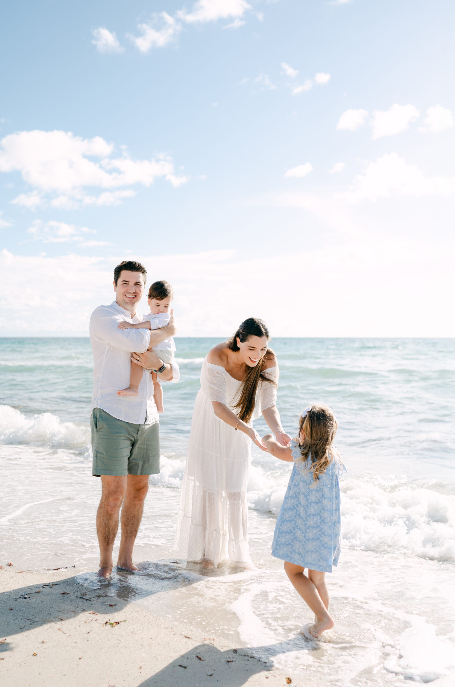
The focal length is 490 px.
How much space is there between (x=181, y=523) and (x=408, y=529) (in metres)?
2.55

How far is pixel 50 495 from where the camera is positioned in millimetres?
5887

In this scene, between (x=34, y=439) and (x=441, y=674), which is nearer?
(x=441, y=674)

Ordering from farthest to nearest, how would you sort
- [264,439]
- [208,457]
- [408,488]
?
[408,488] → [208,457] → [264,439]

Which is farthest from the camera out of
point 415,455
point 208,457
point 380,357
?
point 380,357

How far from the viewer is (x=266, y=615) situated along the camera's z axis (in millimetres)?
3193

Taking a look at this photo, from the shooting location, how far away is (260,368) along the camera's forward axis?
3768mm

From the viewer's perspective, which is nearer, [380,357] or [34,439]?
[34,439]

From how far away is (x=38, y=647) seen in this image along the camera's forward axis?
101 inches

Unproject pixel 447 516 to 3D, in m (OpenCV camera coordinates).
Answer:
(2.39, 1.88, 5.33)

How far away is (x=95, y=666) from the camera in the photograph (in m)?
2.43

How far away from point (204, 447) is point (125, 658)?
167 cm

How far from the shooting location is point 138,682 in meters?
2.32

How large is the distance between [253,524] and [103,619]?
270cm

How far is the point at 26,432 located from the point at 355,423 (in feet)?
23.0

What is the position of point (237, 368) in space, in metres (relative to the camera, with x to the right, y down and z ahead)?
(0.08, 0.19, 3.84)

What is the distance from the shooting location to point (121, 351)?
138 inches

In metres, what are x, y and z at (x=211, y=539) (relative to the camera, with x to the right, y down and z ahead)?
(-0.13, 1.58, 3.96)

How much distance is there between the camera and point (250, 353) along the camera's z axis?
354cm

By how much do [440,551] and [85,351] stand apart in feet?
143

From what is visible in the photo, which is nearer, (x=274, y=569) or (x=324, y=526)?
(x=324, y=526)

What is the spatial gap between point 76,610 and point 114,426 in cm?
113

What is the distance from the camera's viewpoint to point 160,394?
13.3ft
